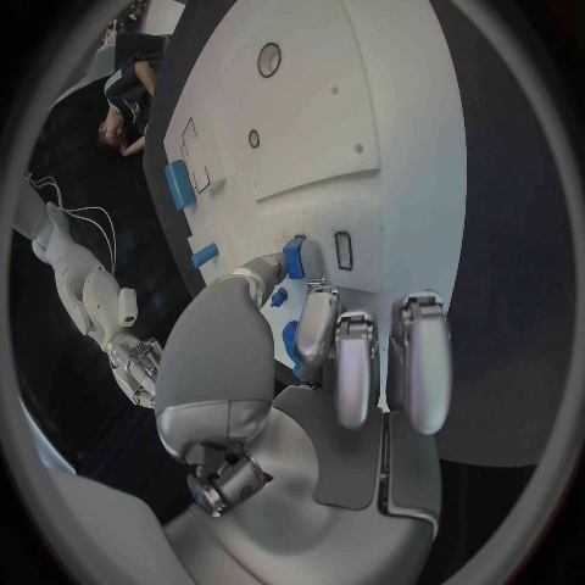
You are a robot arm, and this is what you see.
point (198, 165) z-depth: 14.7 centimetres
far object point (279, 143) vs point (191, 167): point (191, 167)
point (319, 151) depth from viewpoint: 8.9 centimetres
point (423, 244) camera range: 8.4 centimetres
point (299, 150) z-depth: 9.6 centimetres
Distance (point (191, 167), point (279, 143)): 14.0 centimetres
